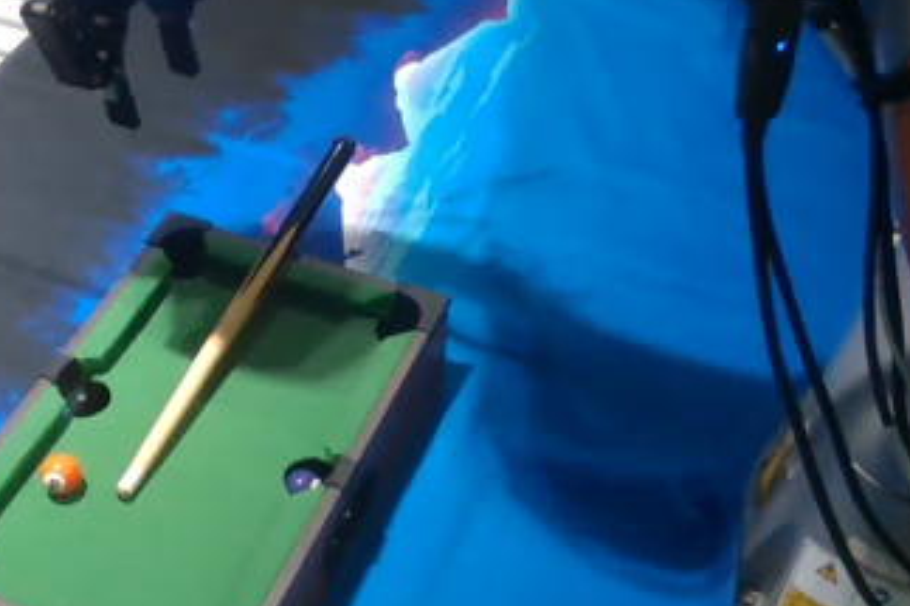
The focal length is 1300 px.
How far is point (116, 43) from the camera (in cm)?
77.3
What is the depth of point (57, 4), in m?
0.74
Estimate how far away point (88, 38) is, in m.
0.78
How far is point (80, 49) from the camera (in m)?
0.75
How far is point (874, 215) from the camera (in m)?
0.55
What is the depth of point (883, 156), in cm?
52.3
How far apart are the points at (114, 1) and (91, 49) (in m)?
0.04
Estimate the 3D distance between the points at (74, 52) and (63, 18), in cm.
2.2
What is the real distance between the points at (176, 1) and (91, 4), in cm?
7.0
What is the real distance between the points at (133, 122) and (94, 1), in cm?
8.4
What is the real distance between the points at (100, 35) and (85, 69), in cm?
2.6
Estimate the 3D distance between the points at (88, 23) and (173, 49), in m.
0.07
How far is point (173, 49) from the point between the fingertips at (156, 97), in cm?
3.4
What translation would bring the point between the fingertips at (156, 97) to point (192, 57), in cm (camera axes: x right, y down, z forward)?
2.3, -2.6, 0.1
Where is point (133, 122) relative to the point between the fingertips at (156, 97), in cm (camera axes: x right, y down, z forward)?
-1.1, 2.1, -2.6
